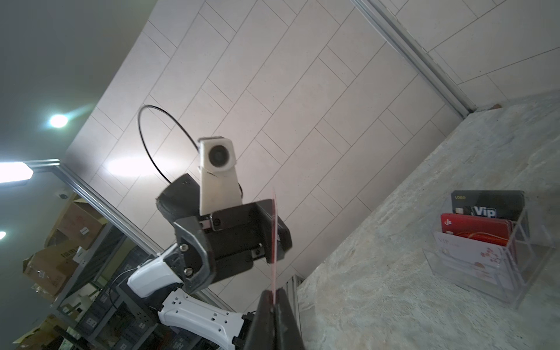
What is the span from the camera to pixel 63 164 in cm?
74.8

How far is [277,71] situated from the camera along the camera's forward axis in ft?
2.074

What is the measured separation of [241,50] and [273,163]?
35.7cm

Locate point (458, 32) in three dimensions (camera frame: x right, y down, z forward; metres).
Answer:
(0.439, -0.341, 0.460)

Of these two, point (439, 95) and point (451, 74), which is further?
point (439, 95)

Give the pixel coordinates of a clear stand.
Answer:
(515, 291)

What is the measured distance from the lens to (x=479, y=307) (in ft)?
0.862

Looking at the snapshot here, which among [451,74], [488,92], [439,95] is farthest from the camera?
[439,95]

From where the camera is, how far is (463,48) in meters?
0.479

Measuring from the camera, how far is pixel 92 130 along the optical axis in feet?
2.361

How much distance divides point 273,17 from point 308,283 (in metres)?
0.790

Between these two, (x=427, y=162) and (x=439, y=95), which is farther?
(x=439, y=95)

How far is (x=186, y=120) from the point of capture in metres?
0.687

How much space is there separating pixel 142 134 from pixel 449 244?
88.2 centimetres

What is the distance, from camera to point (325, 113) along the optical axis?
64.2 cm

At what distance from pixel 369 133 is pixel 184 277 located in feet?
2.150

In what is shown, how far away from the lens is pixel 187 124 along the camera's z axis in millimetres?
689

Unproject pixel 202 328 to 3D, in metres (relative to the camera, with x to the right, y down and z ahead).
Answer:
(-0.141, 0.275, 0.413)
